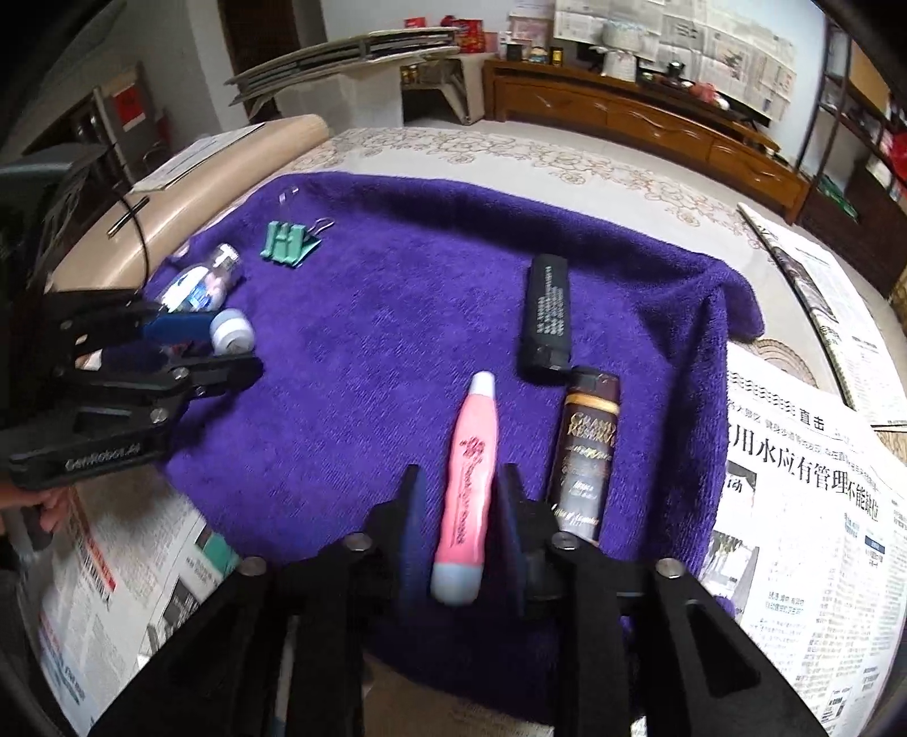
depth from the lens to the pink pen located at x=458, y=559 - 4 inches
